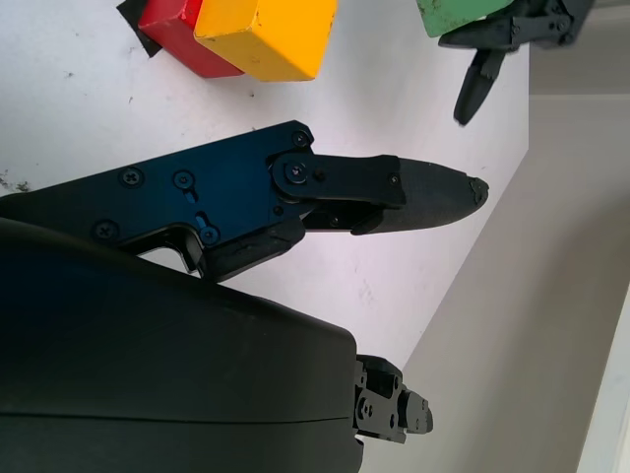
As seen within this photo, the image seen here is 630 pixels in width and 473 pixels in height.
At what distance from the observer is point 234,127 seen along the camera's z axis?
28.9cm

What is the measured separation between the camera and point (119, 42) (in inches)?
8.54

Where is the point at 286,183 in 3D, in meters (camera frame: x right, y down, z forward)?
(-0.008, -0.012, 0.088)

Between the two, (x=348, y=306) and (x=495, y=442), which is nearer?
(x=348, y=306)

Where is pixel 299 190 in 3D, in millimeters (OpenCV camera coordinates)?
(-5, -11, 89)

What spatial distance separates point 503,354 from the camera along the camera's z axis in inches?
34.18

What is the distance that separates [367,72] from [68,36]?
0.271 meters

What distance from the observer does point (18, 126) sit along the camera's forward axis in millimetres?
192

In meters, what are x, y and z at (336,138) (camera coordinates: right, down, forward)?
(0.012, -0.097, 0.380)

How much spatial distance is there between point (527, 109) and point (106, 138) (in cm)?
87.1

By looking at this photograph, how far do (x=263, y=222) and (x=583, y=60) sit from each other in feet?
5.536

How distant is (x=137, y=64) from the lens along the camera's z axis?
0.743 feet

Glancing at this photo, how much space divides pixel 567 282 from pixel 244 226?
105.1 cm

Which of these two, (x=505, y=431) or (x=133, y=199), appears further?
(x=505, y=431)

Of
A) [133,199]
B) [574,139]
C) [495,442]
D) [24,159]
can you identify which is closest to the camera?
[133,199]

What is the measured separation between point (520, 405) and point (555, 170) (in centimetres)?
71.5

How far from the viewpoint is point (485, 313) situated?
3.067 feet

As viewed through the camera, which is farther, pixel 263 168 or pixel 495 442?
pixel 495 442

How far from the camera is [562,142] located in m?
1.224

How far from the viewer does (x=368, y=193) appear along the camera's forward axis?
96 mm

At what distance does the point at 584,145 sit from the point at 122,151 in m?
1.351

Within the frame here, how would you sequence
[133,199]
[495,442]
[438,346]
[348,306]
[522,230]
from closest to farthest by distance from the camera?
[133,199] < [348,306] < [495,442] < [438,346] < [522,230]

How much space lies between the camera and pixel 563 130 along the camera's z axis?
1257mm
